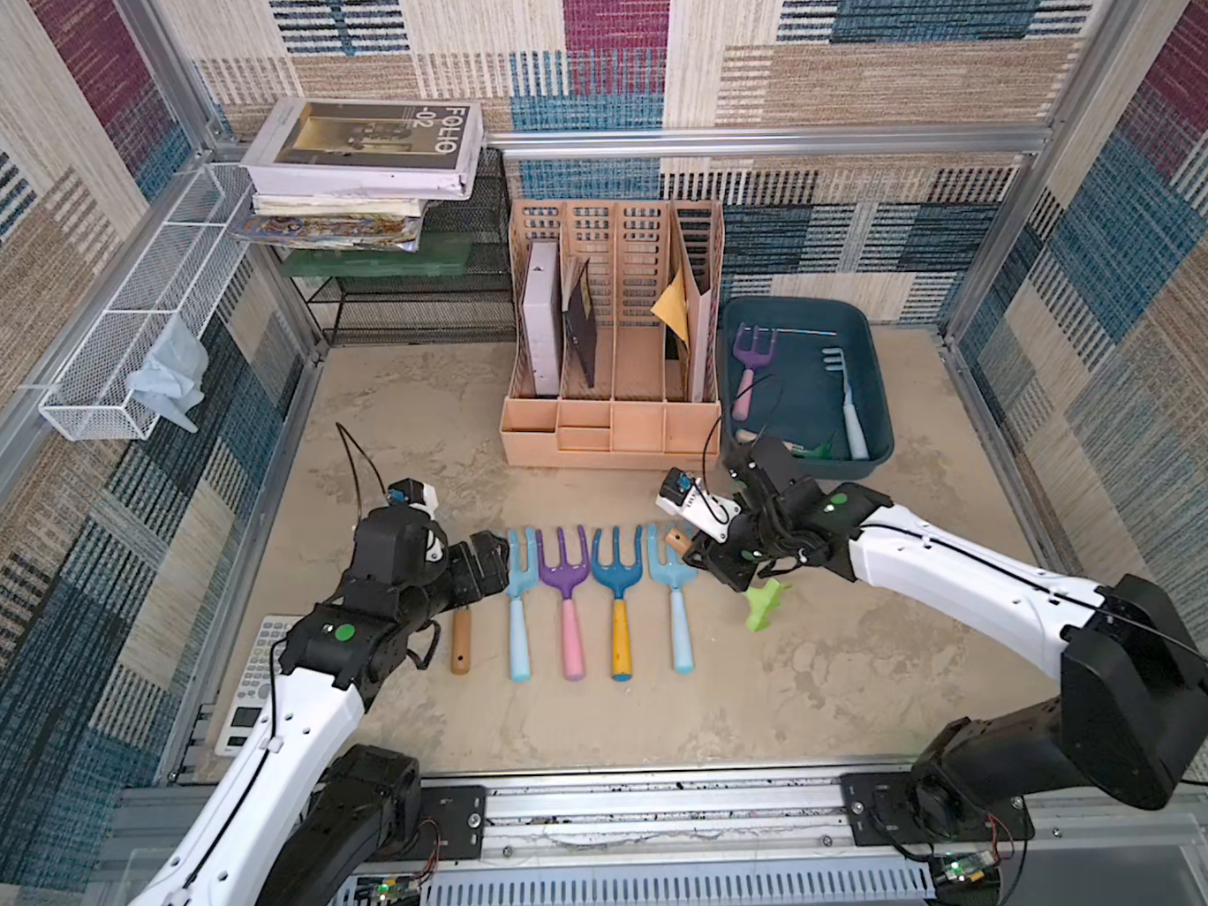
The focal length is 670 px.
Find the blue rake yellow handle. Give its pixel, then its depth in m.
(618, 577), 0.936 m
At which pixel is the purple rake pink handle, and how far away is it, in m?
(568, 577), 0.933 m
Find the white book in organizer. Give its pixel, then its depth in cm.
(542, 302), 98.6 cm
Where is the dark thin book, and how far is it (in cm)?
(580, 311), 113.0 cm
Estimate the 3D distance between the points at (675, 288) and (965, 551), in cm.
50.2
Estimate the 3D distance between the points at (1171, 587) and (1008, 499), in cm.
24.4
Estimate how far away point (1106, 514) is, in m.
0.91
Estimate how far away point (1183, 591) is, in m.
0.78
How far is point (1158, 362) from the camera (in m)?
0.81
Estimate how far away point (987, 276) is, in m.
1.16
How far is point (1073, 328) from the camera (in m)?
0.96
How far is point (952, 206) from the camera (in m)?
1.08
